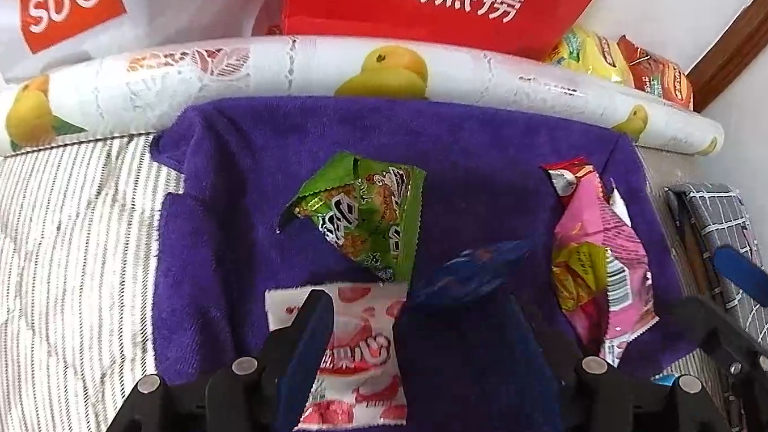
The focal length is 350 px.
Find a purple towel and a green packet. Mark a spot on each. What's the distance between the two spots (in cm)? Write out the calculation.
Purple towel: at (226, 211), depth ≈ 15.7 cm
Green packet: at (368, 217), depth ≈ 15.4 cm
Gap in the image plane ≈ 7.5 cm
Depth gap = 15.7 − 15.4 = 0.3 cm
Distance = √(gap in the image plane² + depth gap²) = √(7.5² + 0.3²) = 7.5 cm
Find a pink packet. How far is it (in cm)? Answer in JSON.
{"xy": [601, 262], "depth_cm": 14.8}
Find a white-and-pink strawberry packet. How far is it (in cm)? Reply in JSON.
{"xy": [356, 359], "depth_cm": 14.5}
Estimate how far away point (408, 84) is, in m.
0.198
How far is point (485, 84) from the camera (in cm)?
21.7
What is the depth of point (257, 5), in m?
0.197
